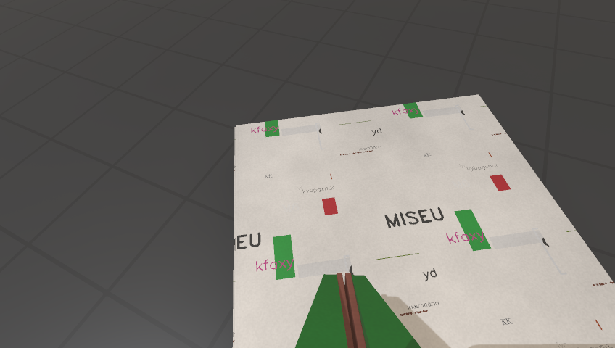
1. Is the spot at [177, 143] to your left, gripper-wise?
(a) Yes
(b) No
a
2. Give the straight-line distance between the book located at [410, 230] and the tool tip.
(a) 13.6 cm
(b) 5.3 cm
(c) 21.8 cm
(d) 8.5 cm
b
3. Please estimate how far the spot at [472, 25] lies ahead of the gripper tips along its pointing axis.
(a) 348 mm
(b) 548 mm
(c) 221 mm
c
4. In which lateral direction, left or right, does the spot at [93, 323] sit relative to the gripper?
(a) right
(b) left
b
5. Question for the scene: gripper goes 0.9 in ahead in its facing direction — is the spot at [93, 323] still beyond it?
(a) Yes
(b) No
a
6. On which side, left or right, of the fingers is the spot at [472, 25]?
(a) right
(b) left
a
